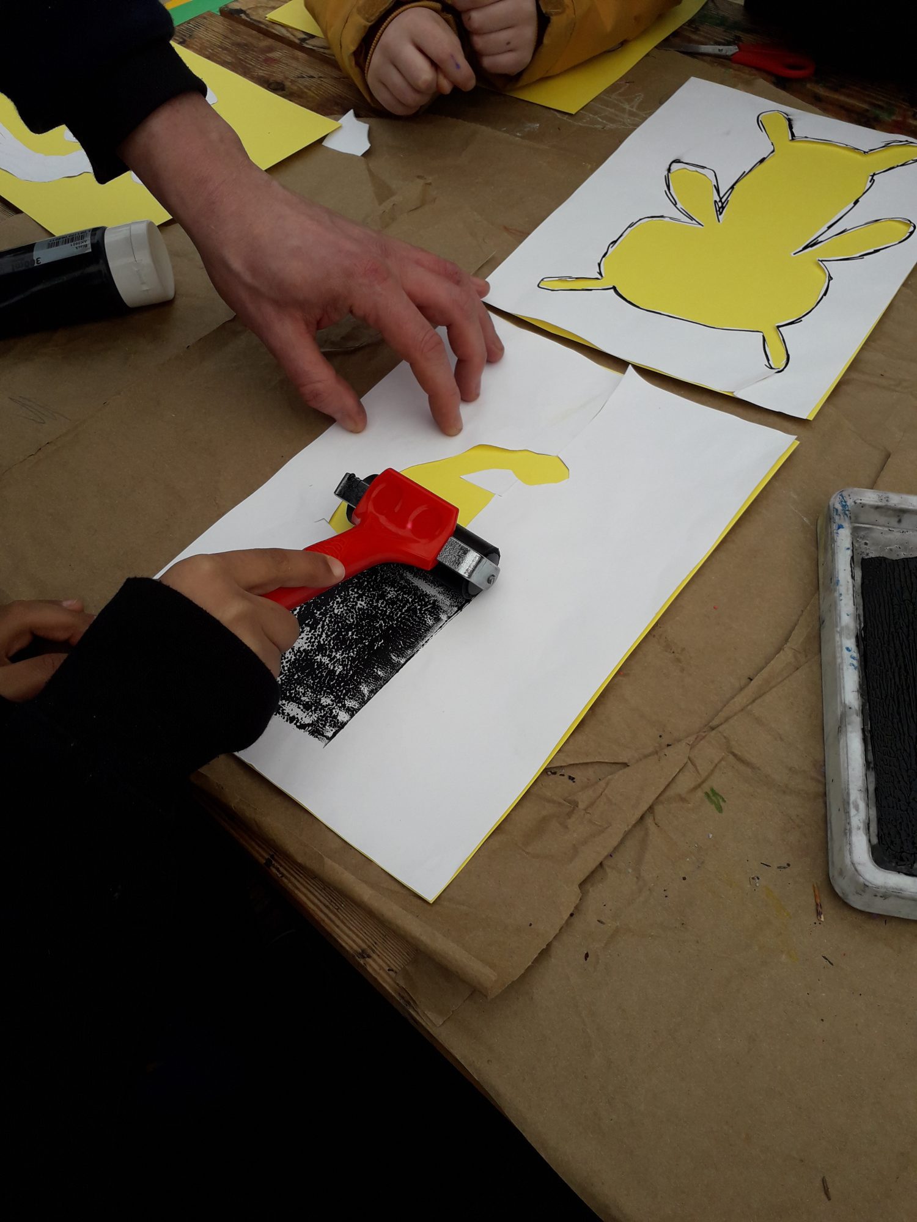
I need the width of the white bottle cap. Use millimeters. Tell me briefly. Close to 58 mm.
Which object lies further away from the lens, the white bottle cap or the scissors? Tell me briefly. The scissors.
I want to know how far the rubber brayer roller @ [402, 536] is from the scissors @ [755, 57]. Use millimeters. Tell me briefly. Straight line: 579 mm.
